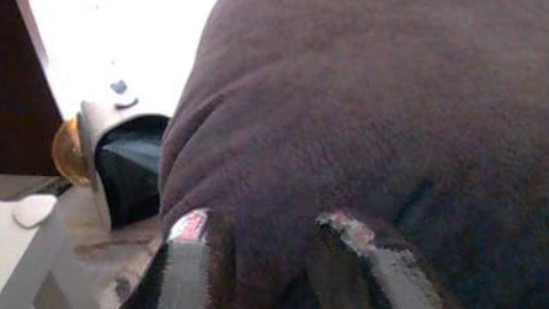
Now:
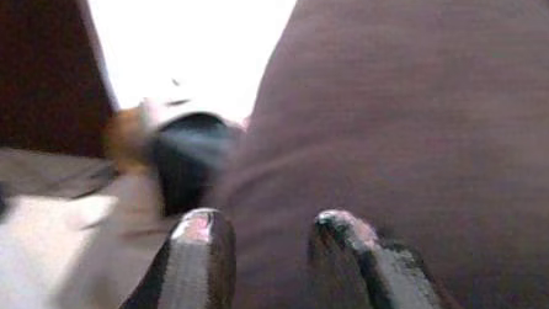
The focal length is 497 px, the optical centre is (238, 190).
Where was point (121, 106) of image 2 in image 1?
[64, 117]
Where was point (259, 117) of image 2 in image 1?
[203, 57]
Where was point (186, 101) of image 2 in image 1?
[133, 105]
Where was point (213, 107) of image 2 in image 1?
[161, 109]
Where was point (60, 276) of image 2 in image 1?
[2, 279]
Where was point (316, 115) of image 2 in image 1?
[264, 45]
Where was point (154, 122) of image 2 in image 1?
[100, 128]
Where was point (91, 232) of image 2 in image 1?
[35, 232]
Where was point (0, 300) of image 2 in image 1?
out of view
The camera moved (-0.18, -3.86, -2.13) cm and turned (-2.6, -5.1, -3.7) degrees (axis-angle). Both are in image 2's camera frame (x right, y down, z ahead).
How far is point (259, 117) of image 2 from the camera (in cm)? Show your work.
Match in image 1: (203, 57)
Lens distortion: small
Corrected for the turn = (203, 57) rotated by (2.6, 5.1, 3.7) degrees = (257, 32)
Shift in y = 32 − 117 = -85 px
Pixels from centre = 32 − 190 = -158 px
Depth = (focal length × move down − pixels from centre × move ahead) ÷ shift = (497 × (-3.86) − (-158) × (-2.13)) ÷ (-85) = (-1918.42 − 336.54) ÷ (-85) = -2254.96 ÷ (-85) = 26.5 cm
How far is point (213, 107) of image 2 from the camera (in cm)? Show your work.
Match in image 1: (161, 109)
Lens distortion: small
Corrected for the turn = (161, 109) rotated by (2.6, 5.1, 3.7) degrees = (211, 83)
Shift in y = 83 − 107 = -24 px
Pixels from centre = 83 − 190 = -107 px
Depth = (focal length × move down − pixels from centre × move ahead) ÷ shift = (497 × (-3.86) − (-107) × (-2.13)) ÷ (-24) = (-1918.42 − 227.91) ÷ (-24) = -2146.33 ÷ (-24) = 89.4 cm
